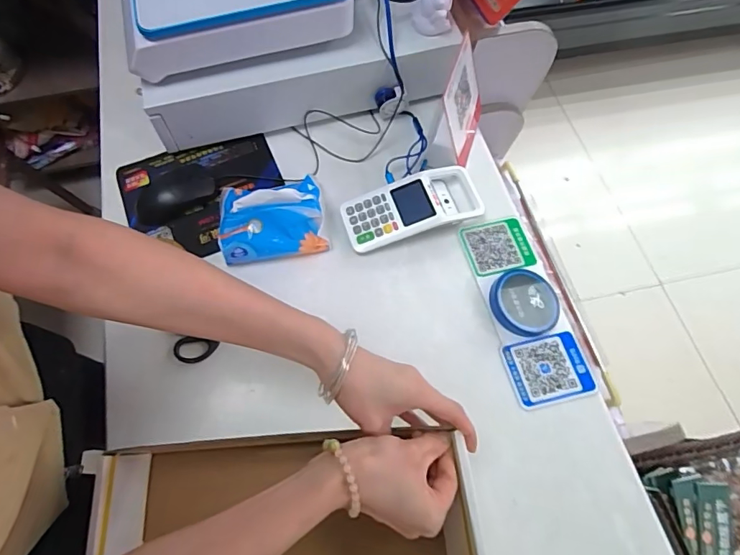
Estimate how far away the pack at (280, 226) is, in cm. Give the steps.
Opposite edges: (218, 230), (323, 213)
Actual size: about 13.3 cm
Apparent size = sqrt((323 - 218)^2 + (230 - 213)^2) = 106 px
Focal length: about 470 px
Distance = focal length * actual size / apparent size = 470 * 13.3 / 106 = 59.0 cm
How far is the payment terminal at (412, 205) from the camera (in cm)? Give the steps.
Opposite edges: (345, 228), (473, 187)
Actual size: about 17.6 cm
Apparent size = sqrt((473 - 345)^2 + (228 - 187)^2) = 134 px
Distance = focal length * actual size / apparent size = 470 * 17.6 / 134 = 61.7 cm
